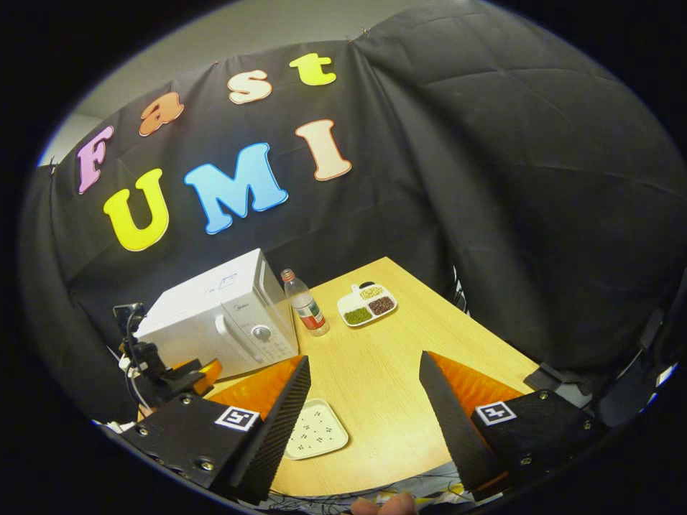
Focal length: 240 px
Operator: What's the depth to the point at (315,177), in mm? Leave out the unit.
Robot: 823
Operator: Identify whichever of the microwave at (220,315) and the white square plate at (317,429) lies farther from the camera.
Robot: microwave
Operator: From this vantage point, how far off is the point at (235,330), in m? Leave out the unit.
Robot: 0.443
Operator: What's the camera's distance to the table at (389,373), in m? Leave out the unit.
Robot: 0.406
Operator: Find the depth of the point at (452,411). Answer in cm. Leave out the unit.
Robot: 7.1
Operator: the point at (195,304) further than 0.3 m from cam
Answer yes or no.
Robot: Yes
